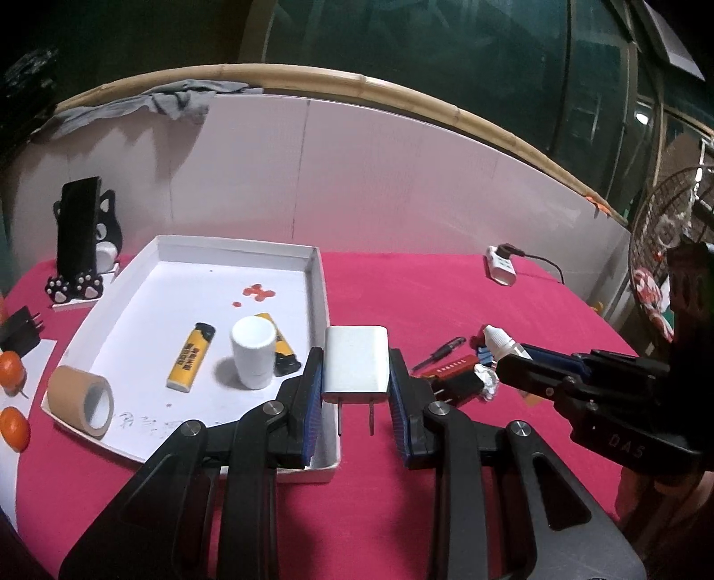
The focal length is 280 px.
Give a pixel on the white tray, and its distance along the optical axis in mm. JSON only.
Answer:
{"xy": [232, 248], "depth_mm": 358}

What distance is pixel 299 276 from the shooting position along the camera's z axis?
381 mm

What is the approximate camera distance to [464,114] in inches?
16.81

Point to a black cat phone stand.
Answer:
(83,241)

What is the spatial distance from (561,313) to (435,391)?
0.388 m

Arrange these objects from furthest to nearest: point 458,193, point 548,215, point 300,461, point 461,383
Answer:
point 548,215 > point 458,193 > point 461,383 > point 300,461

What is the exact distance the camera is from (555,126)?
576mm

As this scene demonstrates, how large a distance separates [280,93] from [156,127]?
187 mm

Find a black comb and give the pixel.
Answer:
[20,330]

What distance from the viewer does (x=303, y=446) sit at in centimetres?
6.8

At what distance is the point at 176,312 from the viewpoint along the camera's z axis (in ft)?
0.879

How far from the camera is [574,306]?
0.473 meters

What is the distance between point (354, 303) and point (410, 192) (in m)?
0.230

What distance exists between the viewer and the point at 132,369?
191mm

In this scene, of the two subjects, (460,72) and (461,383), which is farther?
(460,72)

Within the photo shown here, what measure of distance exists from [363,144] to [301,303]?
0.254 meters

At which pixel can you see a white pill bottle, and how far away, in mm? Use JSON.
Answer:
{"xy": [252, 353], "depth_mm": 188}

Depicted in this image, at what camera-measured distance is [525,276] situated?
54.5 cm

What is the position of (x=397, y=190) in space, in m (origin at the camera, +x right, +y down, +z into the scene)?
(0.075, -0.170, 0.437)

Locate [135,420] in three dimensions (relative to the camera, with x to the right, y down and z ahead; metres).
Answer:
(-0.180, 0.107, 0.154)

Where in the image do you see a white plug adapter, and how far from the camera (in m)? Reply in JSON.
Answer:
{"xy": [356, 364], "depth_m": 0.101}

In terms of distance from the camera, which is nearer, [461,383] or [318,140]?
[461,383]
